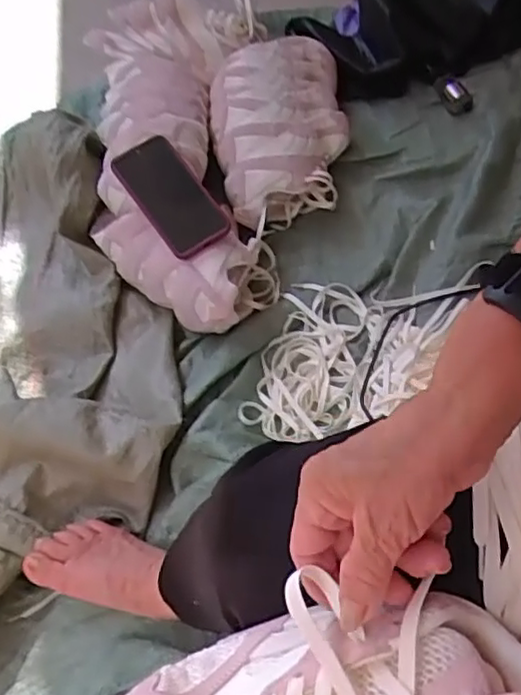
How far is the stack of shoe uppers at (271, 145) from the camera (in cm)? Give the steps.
Edge pixels: (282, 36), (281, 220)
Actual span ≈ 28.7 cm
Span in pixels = √((282 - 281)² + (220 - 36)²) = 184 px
Focal length ≈ 650 px
Depth = focal length · actual span / span in pixels = 650 · 28.7 / 184 = 101.4 cm
